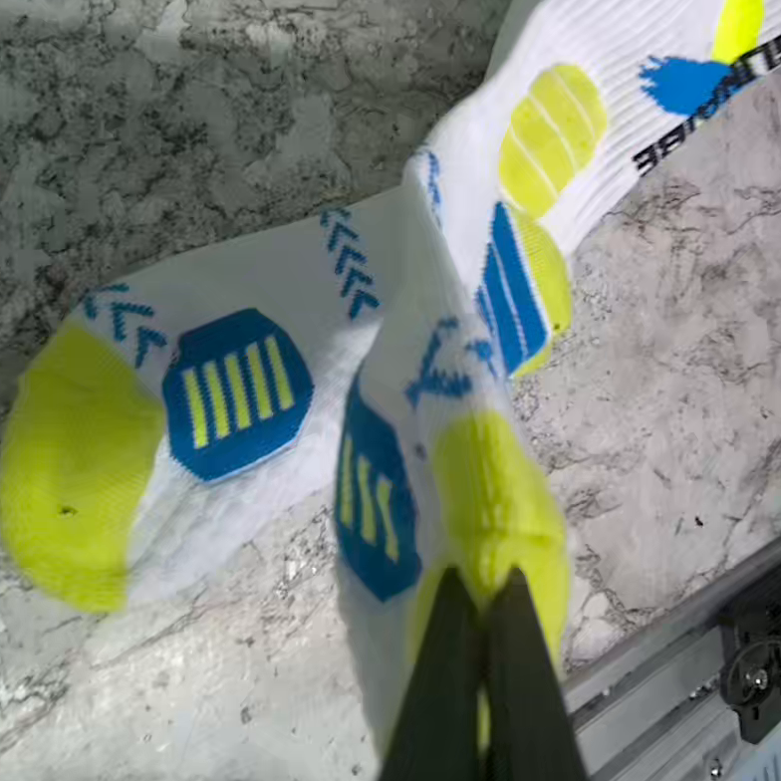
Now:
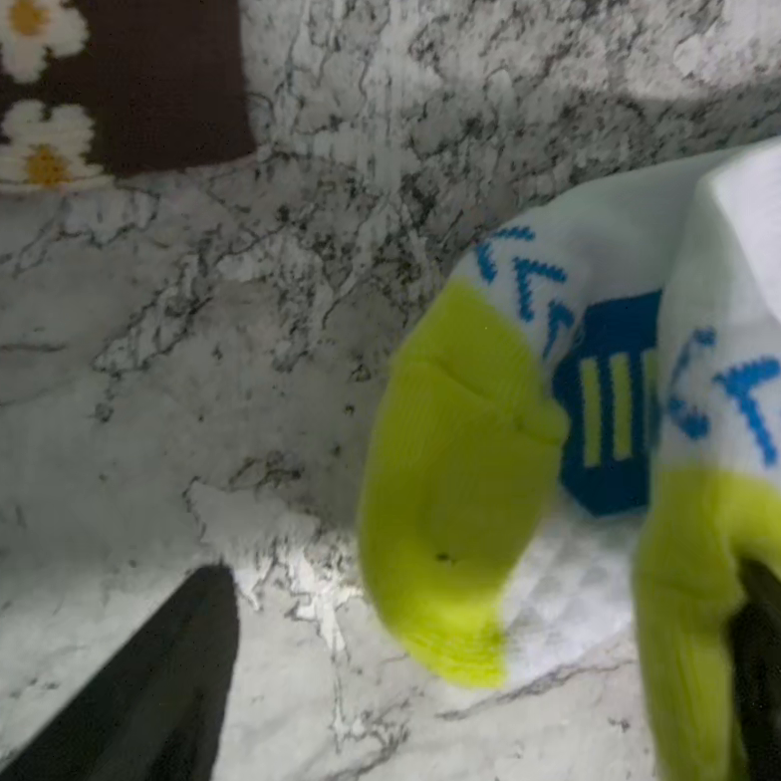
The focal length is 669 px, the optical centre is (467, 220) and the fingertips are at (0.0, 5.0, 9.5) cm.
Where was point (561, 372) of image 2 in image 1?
[168, 380]
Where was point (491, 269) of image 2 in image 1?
[94, 311]
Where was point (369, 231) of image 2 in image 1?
[10, 310]
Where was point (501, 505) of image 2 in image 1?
[115, 471]
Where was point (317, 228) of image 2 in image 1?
out of view
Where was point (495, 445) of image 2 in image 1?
[105, 429]
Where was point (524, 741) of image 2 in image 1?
[168, 671]
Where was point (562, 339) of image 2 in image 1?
[156, 353]
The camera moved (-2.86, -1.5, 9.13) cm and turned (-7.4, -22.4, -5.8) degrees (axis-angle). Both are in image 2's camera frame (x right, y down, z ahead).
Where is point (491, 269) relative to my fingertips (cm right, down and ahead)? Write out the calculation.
Match in image 1: (94, 311)
Lens distortion: small
Without the rotation = (94, 311) rotated by (7.4, 22.4, 5.8) degrees = (387, 196)
Shift in x = 387 - 491 = -104 px
Pixels from centre = 387 - 467 = -80 px
Depth = (focal length · move right - pixels from centre · move ahead) / shift = (669 · (-2.86) - (-80) · 9.13) / (-104) = (-1913.34 - (-730.4)) / (-104) = -1182.94 / (-104) = 11.4 cm
Right of the camera = (x - centre x) · depth / focal length = (491 - 467) · 11.4 / 669 = 0.4 cm
Down from the camera = (y - centre y) · depth / focal length = (269 - 220) · 11.4 / 669 = 0.8 cm
From the fingertips = (right, down, depth) - fingertips = (0.4, 0.8, 11.4) - (0.0, 5.0, 9.5) = (0.4, -4.2, 1.9) cm
Between the fingers? no
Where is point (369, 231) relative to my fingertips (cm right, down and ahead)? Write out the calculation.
Match in image 1: (10, 310)
Lens distortion: small
Without the rotation = (10, 310) rotated by (7.4, 22.4, 5.8) degrees = (325, 188)
Shift in x = 325 - 369 = -44 px
Pixels from centre = 325 - 467 = -142 px
Depth = (focal length · move right - pixels from centre · move ahead) / shift = (669 · (-2.86) - (-142) · 9.13) / (-44) = (-1913.34 - (-1296.46)) / (-44) = -616.88 / (-44) = 14.0 cm
Right of the camera = (x - centre x) · depth / focal length = (369 - 467) · 14.0 / 669 = -2.1 cm
Down from the camera = (y - centre y) · depth / focal length = (231 - 220) · 14.0 / 669 = 0.2 cm
From the fingertips = (right, down, depth) - fingertips = (-2.1, 0.2, 14.0) - (0.0, 5.0, 9.5) = (-2.1, -4.8, 4.5) cm
Between the fingers? no
